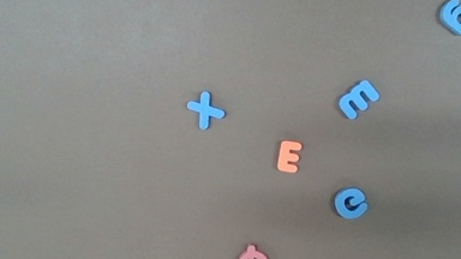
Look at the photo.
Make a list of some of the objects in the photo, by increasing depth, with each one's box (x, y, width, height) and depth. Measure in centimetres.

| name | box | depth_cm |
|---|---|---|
| blue letter | [339, 80, 42, 40] | 46.2 |
| blue plus sign | [187, 91, 39, 39] | 47.0 |
| blue letter | [334, 187, 35, 32] | 48.3 |

